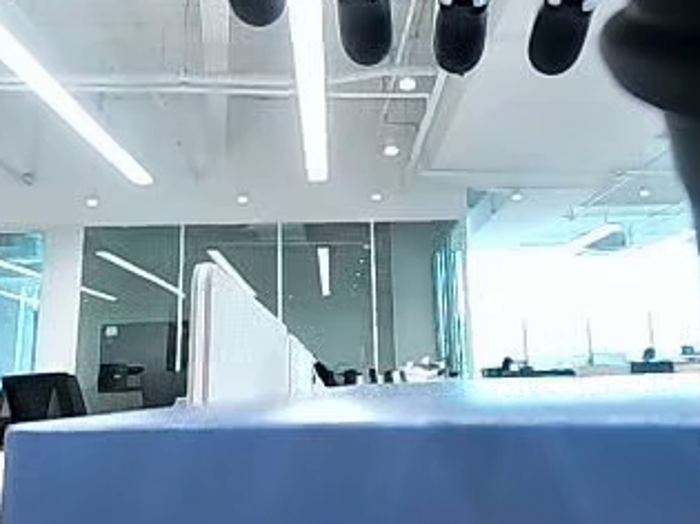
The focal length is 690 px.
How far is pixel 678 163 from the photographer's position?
2.31 inches

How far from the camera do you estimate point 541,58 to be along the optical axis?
190 mm

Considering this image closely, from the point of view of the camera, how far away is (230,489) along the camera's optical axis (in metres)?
0.139

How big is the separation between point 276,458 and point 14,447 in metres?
0.055

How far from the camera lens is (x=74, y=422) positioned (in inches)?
6.19

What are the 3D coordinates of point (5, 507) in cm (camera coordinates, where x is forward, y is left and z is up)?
(15.1, 6.9, -4.9)

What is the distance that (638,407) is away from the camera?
4.97 inches

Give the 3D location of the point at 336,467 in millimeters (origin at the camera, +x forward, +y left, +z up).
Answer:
(133, 2, -38)

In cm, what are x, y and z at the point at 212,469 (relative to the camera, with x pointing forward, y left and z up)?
(14.0, 2.6, -4.0)

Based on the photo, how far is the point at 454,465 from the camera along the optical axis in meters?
0.127

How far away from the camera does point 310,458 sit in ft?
0.441

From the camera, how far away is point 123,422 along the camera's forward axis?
15.1 cm

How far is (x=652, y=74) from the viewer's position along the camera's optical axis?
0.053 meters
